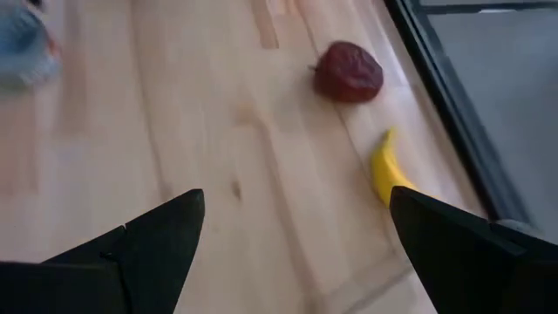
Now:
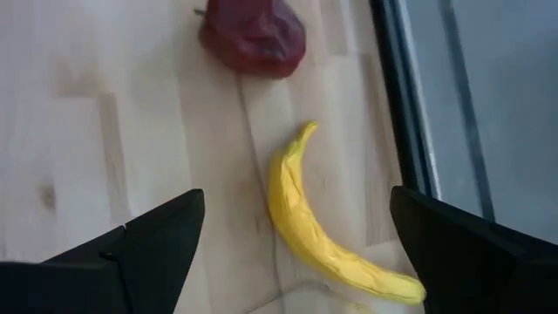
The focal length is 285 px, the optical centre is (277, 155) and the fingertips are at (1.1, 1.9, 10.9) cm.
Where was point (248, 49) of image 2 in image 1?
[353, 82]
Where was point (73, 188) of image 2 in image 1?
[248, 183]
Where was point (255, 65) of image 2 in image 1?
[356, 93]
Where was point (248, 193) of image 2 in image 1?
[358, 181]
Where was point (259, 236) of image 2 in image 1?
[371, 211]
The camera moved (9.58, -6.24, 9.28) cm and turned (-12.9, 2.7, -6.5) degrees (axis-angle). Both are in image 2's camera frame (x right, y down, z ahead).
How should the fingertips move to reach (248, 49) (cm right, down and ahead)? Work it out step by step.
Same point in image 1: (353, 82)
Lens distortion: small
Corrected for the turn = (353, 82) rotated by (12.9, -2.7, 6.5) degrees = (357, 19)
Disparity in x = 357 - 248 = 109 px
Pixels from centre = 357 - 277 = 80 px
Depth = (focal length · move right - pixels from centre · move ahead) / disparity = (285 · 9.58 - 80 · 9.28) / 109 = (2730.3 - 742.4) / 109 = 1987.9 / 109 = 18.2 cm
Right of the camera = (x - centre x) · depth / focal length = (248 - 277) · 18.2 / 285 = -1.9 cm
Down from the camera = (y - centre y) · depth / focal length = (49 - 155) · 18.2 / 285 = -6.8 cm
Offset = (right, down, depth) - fingertips = (-1.9, -6.8, 18.2) - (1.1, 1.9, 10.9) = (-3.0, -8.7, 7.3) cm
Would the fingertips close on that exact spot? no
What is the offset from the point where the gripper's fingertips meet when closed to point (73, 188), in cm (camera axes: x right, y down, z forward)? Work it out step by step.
Same point in image 1: (248, 183)
Lens distortion: small
Corrected for the turn = (248, 183) rotated by (12.9, -2.7, 6.5) degrees = (235, 114)
Disparity in x = 235 - 73 = 162 px
Pixels from centre = 235 - 277 = -42 px
Depth = (focal length · move right - pixels from centre · move ahead) / disparity = (285 · 9.58 - (-42) · 9.28) / 162 = (2730.3 - (-389.76)) / 162 = 3120.06 / 162 = 19.3 cm
Right of the camera ≈ -14.0 cm
Down from the camera ≈ 2.3 cm
Offset = (right, down, depth) - fingertips = (-14.0, 2.3, 19.3) - (1.1, 1.9, 10.9) = (-15.1, 0.4, 8.4) cm
Would the fingertips close on that exact spot? no
